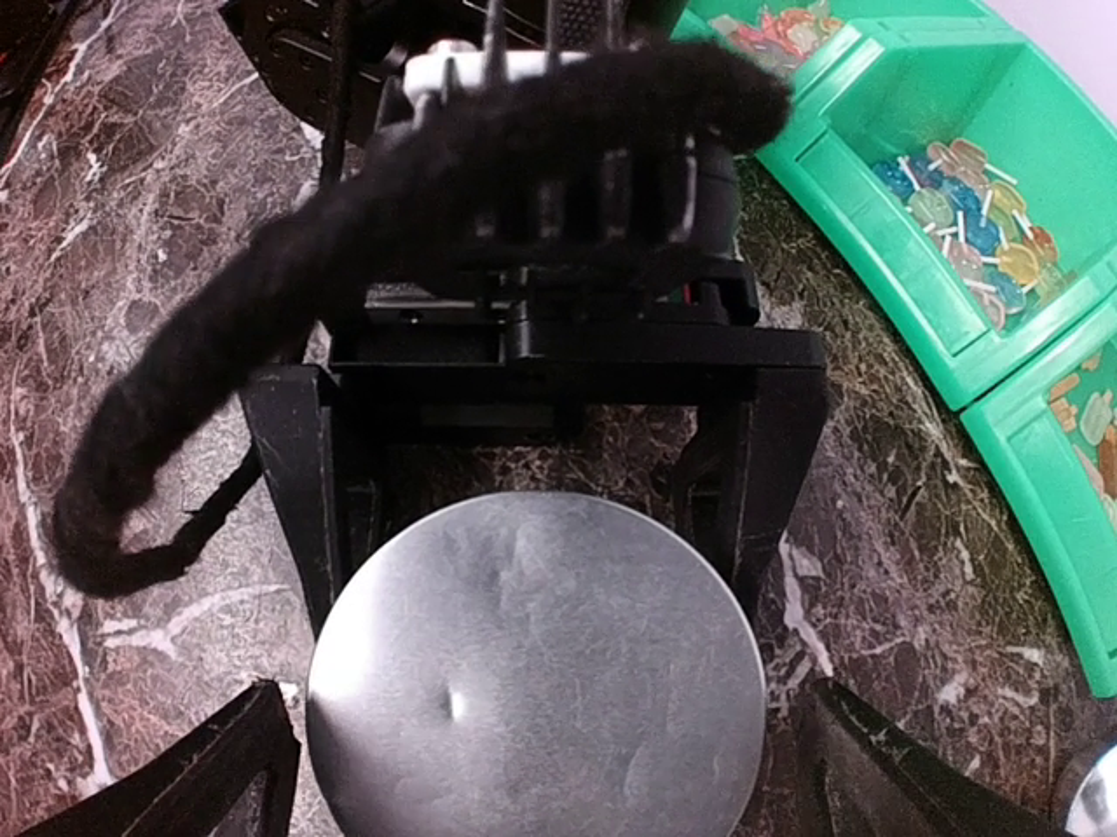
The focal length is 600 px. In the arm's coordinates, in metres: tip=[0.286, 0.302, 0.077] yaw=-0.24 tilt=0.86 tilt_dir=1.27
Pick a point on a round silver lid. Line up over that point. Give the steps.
Round silver lid: pixel (536, 666)
Going straight down, the gripper lands at: (544, 723)
Error right in the picture ≈ -0.001 m
Error up in the picture ≈ 0.010 m
Picture right, in the arm's axes = (cos(yaw), sin(yaw)) = (cos(-0.24), sin(-0.24)) = (0.971, -0.238)
Picture up, in the arm's axes = (-sin(yaw), cos(yaw)) = (0.238, 0.971)
Move = error right * picture right + error up * picture up = -0.001 * (0.971, -0.238) + 0.010 * (0.238, 0.971) = (0.001, 0.010) m
Target = tip + move = (0.286, 0.302) + (0.001, 0.010) = (0.287, 0.312) m
Distance to move = sqrt(0.001^2 + 0.010^2) = 0.010 m
Lined up before the move (within 0.02 m)? 0.010 < 0.02, so yes
